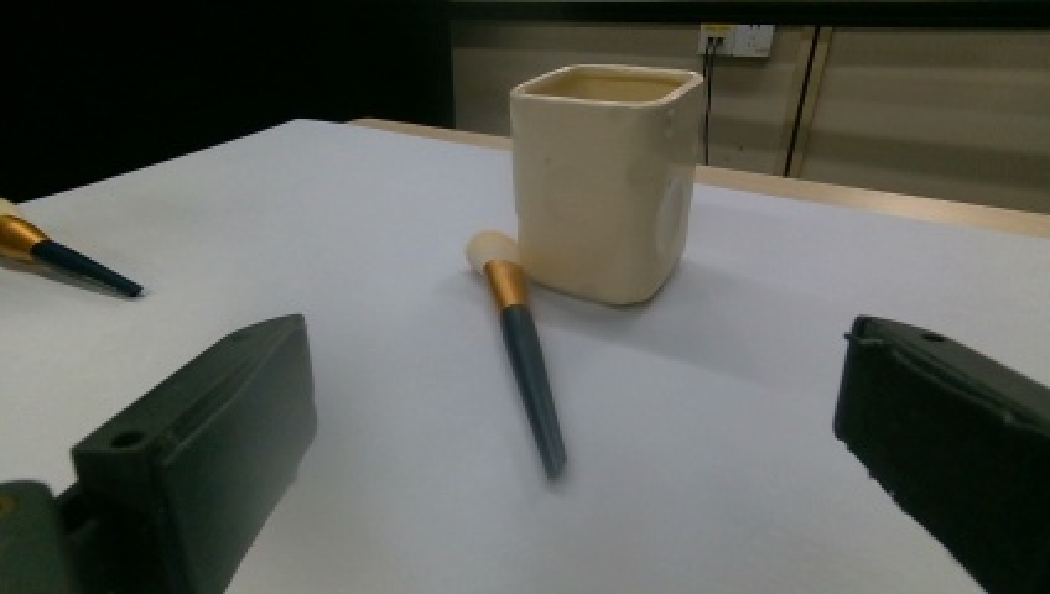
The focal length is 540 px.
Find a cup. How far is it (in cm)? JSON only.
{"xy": [603, 117], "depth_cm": 23.6}
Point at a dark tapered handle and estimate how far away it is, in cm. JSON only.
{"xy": [516, 315], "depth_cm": 26.5}
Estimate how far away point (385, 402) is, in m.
0.240
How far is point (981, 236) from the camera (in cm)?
33.7
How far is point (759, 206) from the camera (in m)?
0.393
